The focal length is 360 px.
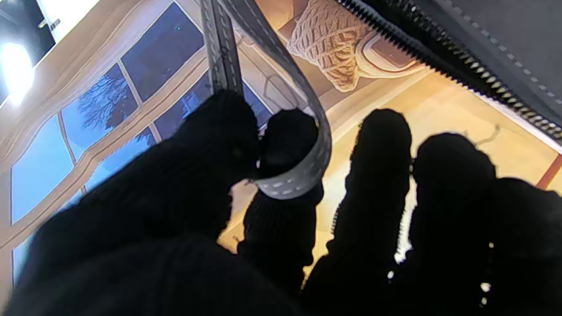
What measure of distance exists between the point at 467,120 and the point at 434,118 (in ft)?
0.16

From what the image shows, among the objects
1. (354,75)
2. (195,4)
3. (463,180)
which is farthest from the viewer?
(195,4)

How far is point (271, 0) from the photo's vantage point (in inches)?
32.34

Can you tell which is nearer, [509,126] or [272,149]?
[272,149]

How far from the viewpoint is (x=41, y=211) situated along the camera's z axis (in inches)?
33.75

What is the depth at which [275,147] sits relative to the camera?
0.311 feet

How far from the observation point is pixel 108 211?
6.9 centimetres

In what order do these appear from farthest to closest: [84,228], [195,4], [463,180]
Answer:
1. [195,4]
2. [463,180]
3. [84,228]

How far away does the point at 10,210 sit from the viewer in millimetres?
917

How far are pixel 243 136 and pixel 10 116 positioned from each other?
1.30 m

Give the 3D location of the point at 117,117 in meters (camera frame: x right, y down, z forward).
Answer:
(-0.382, -0.097, 0.873)

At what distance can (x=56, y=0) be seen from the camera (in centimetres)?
409.9

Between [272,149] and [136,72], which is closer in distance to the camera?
[272,149]

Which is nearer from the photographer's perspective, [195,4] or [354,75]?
[354,75]

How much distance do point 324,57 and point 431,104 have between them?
224 mm

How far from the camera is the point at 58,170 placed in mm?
894

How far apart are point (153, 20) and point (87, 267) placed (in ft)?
3.37

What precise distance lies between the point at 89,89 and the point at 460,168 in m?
1.05

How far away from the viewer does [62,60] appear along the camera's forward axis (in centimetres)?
111.1

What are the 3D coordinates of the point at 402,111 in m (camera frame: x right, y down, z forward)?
(0.200, -0.077, 0.574)

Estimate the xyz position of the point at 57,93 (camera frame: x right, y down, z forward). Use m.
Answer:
(-0.625, -0.182, 1.048)

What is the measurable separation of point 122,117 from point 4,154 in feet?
1.46

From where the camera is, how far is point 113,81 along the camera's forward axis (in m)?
0.94
